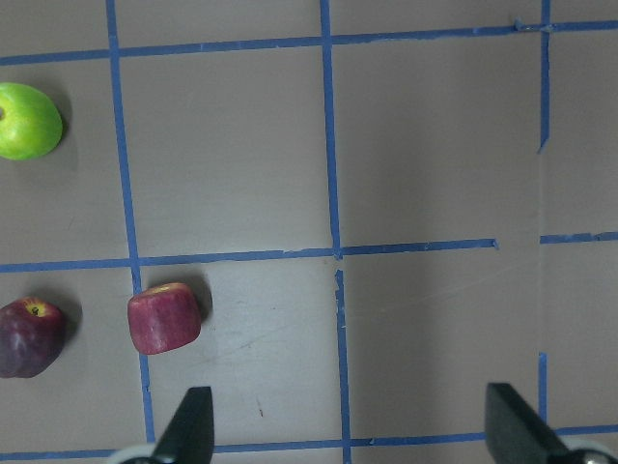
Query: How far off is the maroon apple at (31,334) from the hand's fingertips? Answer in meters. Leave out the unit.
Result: 0.449
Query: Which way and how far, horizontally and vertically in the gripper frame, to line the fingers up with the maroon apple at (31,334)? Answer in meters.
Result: left: 0.315 / down: 0.086
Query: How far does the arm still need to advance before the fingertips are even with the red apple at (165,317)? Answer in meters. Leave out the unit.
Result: 0.302
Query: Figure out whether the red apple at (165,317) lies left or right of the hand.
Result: left
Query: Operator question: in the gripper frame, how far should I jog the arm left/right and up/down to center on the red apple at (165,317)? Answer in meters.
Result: left: 0.168 / down: 0.065
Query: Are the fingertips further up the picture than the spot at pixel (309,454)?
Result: yes
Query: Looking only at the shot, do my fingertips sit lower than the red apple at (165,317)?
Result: yes
